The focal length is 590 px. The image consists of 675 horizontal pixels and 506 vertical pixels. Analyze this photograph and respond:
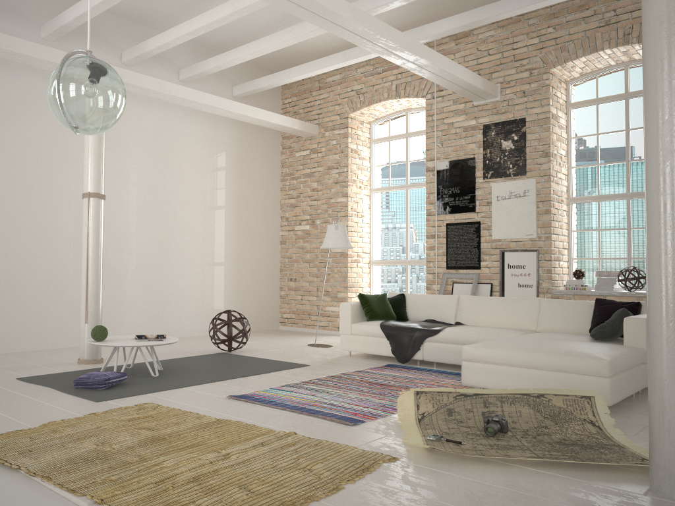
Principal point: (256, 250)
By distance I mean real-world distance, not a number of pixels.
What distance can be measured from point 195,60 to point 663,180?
26.1ft

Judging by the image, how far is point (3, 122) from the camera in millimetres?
7398

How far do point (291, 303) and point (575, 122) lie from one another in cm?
535

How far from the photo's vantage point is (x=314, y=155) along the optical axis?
34.3 ft

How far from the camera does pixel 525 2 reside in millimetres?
6709

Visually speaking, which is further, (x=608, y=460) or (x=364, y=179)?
(x=364, y=179)

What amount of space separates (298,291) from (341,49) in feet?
13.9

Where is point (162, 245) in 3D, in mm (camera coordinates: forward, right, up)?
(9079, -1452, 71)

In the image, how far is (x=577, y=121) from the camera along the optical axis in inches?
318

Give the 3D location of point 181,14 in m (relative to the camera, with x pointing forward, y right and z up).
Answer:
(8.55, -1.09, 3.42)

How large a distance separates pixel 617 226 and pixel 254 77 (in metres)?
6.24

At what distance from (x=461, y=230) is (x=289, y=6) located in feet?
14.6

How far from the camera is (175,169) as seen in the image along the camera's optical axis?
9296 millimetres

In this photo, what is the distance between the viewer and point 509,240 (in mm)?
7980

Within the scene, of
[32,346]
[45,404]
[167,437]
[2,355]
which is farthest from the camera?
[32,346]

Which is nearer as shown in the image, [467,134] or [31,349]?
[31,349]

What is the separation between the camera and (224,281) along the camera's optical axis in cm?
997

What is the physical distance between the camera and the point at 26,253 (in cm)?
756

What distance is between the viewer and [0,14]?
7405 mm

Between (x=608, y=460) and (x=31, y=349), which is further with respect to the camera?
(x=31, y=349)

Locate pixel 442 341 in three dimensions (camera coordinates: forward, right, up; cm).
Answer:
(636, 201, -99)

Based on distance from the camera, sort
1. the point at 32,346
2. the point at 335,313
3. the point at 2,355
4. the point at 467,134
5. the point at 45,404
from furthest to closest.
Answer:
the point at 335,313
the point at 467,134
the point at 32,346
the point at 2,355
the point at 45,404

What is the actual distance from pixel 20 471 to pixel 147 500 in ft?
2.65
